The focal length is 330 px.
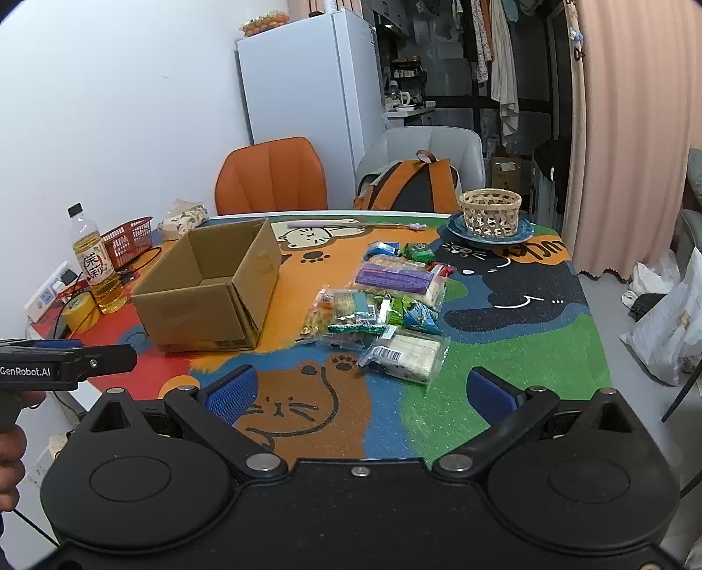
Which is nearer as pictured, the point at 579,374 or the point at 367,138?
the point at 579,374

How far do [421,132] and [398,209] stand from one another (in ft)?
1.18

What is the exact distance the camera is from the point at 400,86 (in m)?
2.73

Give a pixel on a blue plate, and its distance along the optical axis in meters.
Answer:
[526,232], 0.525 meters

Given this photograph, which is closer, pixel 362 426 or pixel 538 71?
pixel 362 426

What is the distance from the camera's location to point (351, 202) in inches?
55.69

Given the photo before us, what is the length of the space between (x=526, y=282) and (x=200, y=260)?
1.787 ft

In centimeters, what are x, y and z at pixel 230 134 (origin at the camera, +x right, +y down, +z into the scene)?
(-58.0, -69.2, 126.9)

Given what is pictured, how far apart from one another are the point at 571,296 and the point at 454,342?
207mm

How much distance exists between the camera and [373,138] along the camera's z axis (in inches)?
54.92

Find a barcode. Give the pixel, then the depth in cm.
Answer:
[386,354], 32.3 cm

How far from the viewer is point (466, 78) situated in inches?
106.77

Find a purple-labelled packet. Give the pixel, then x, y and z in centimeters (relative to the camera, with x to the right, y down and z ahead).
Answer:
(397, 278), at (4.9, -1.4, 43.4)

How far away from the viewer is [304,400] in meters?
0.32

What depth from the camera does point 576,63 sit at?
1.03m

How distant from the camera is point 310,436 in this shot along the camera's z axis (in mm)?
280

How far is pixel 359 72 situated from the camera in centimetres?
117.9

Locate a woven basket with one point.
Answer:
(489,211)

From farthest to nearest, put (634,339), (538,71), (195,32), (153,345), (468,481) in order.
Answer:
(538,71) → (634,339) → (195,32) → (153,345) → (468,481)

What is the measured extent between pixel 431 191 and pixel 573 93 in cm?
111.6

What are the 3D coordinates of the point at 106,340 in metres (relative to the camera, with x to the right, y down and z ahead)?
(-0.440, 0.088, 0.440)
